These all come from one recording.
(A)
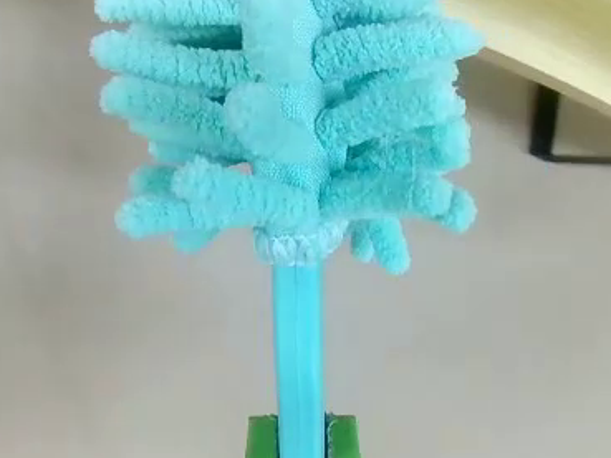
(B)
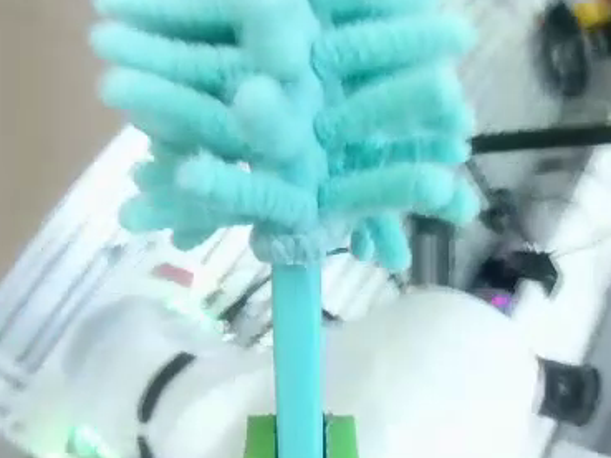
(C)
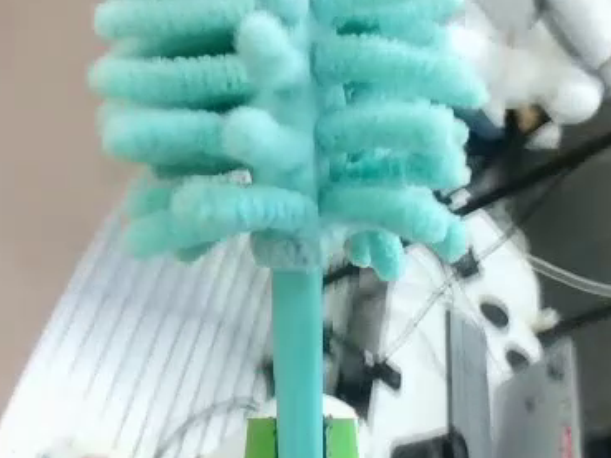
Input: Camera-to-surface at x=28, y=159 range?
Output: 627 mm
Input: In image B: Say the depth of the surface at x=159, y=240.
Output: 577 mm
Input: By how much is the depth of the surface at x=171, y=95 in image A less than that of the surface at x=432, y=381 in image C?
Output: 962 mm
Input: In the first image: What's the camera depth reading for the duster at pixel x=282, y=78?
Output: 95 mm
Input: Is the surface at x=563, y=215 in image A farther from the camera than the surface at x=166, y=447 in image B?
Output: yes
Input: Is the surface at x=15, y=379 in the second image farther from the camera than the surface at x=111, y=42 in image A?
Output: yes
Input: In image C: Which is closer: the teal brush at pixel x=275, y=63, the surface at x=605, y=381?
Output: the teal brush at pixel x=275, y=63
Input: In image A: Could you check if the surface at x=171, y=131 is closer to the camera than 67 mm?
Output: no
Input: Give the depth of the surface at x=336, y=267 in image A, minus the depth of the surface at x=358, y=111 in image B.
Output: 281 mm
